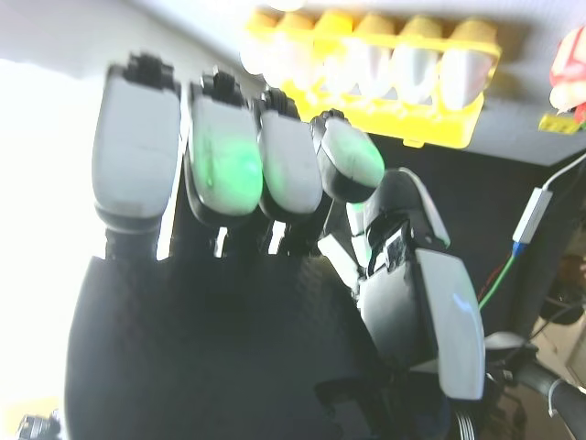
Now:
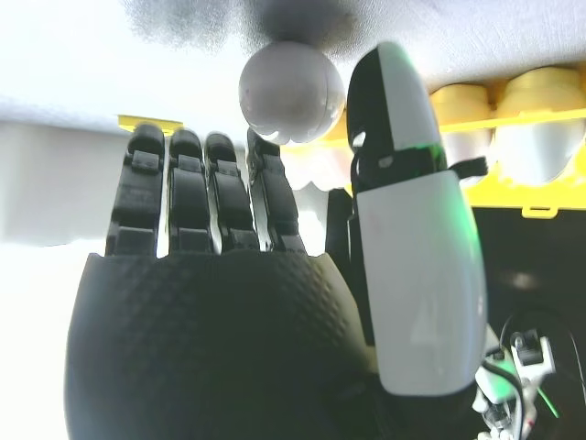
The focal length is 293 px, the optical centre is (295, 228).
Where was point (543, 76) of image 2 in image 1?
[424, 22]
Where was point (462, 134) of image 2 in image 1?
[376, 48]
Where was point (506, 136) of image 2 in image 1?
[399, 55]
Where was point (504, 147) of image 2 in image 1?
[397, 65]
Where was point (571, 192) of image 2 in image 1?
[432, 130]
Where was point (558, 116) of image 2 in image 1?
[426, 44]
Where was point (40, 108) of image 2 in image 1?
out of view
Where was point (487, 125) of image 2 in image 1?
[390, 44]
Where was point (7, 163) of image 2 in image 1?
out of view
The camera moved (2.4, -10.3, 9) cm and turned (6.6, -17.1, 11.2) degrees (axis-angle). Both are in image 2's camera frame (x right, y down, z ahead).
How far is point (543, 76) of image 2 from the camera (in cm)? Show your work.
In image 1: (424, 22)
Lens distortion: too large to triangulate
Depth ≈ 14.0 cm
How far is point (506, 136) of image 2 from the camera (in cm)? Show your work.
In image 1: (399, 55)
Lens distortion: too large to triangulate
Depth ≈ 15.7 cm
